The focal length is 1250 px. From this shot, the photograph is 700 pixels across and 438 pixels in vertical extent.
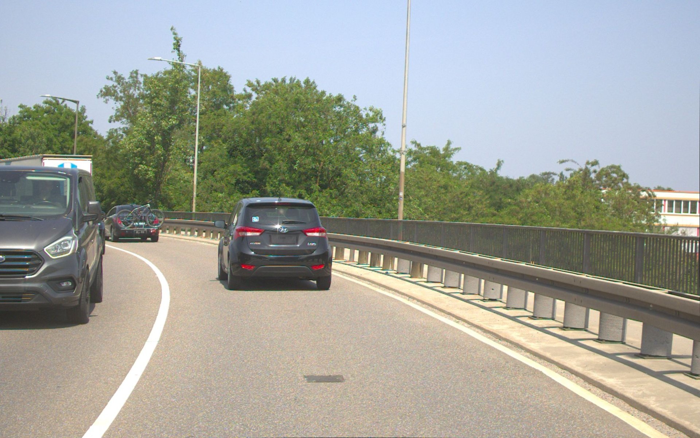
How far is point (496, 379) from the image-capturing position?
1090 cm

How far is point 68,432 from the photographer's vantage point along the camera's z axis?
26.9 feet

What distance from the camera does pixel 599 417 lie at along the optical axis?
29.0 ft

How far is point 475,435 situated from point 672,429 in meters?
1.37

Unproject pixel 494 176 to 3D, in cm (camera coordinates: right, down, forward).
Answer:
(891, -228, 7551)

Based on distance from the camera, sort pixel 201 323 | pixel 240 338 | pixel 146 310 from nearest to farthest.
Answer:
1. pixel 240 338
2. pixel 201 323
3. pixel 146 310

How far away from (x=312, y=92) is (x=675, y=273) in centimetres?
4897

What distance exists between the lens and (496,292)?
19668 millimetres

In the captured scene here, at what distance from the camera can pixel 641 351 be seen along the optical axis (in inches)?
474

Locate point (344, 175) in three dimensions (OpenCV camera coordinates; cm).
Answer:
(-16, -212, 6788)

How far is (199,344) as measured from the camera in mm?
13325

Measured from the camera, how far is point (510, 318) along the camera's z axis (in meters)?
15.6

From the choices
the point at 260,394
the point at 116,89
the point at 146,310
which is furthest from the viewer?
the point at 116,89

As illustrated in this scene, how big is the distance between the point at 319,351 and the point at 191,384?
8.12 ft

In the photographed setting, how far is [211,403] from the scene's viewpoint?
9.55 meters

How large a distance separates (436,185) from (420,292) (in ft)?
172

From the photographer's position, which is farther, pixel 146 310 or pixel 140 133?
pixel 140 133

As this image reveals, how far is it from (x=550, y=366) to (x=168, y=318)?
6.26 m

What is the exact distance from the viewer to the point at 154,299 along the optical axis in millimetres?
19153

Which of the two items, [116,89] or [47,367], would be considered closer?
[47,367]

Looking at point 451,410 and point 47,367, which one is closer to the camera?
point 451,410

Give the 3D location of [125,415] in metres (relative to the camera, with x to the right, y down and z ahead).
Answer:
(-1.58, 1.41, 8.87)

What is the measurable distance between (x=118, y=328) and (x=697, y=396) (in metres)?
7.63
